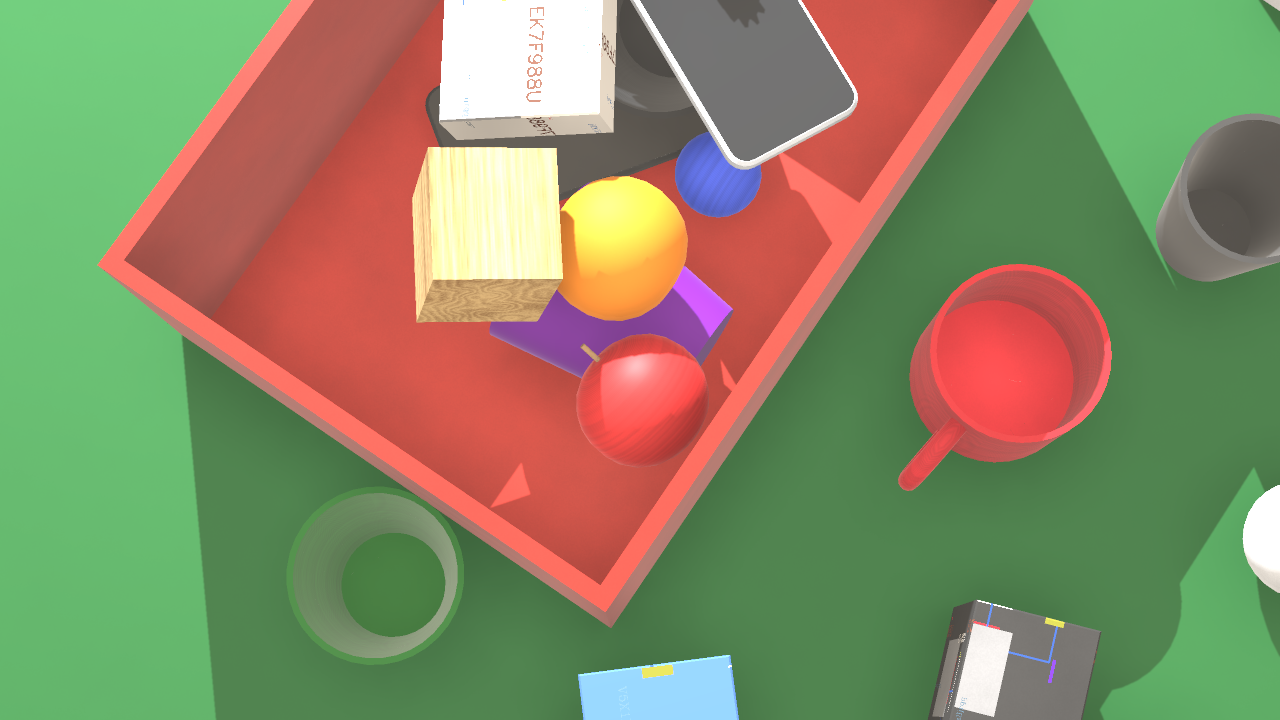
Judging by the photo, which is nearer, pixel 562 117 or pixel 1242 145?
pixel 562 117

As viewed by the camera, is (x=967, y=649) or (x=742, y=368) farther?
(x=742, y=368)

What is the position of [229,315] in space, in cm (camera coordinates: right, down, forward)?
(-20.5, -2.2, 107.9)

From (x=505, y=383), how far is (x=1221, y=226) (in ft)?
1.207

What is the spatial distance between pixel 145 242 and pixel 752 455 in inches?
12.60

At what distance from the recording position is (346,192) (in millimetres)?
1090

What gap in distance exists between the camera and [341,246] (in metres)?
1.085

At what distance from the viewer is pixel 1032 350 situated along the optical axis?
3.529 feet

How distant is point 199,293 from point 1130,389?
460mm

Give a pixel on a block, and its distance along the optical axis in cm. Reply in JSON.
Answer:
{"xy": [486, 234], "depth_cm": 91.5}

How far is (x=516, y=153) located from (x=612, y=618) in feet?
0.734

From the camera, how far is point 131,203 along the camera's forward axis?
1.092 metres

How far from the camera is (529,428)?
1.070m

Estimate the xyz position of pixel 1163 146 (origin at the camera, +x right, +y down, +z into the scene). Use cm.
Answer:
(26.6, -10.8, 109.7)

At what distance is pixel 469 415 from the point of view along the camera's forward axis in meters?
1.071

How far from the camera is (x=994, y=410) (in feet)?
3.513

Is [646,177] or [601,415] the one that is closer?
[601,415]

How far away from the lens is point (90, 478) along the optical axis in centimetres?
106.9
